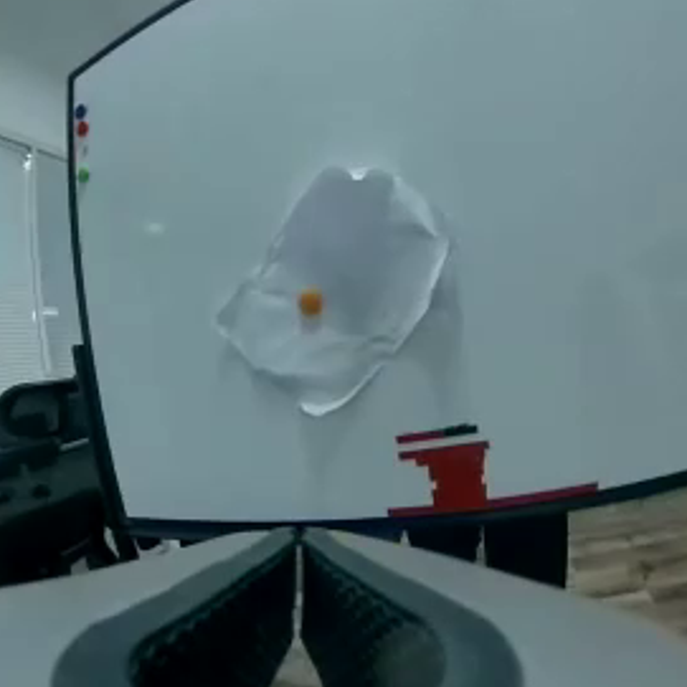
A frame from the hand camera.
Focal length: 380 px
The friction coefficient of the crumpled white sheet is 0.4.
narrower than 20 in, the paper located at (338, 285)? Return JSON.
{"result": true}
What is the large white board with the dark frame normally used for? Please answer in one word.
Writing
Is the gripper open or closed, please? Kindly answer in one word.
Closed
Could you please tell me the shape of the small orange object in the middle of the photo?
Round
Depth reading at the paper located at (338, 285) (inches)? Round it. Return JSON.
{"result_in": 18}
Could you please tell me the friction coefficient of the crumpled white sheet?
0.4
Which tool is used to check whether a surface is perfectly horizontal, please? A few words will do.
A spirit level
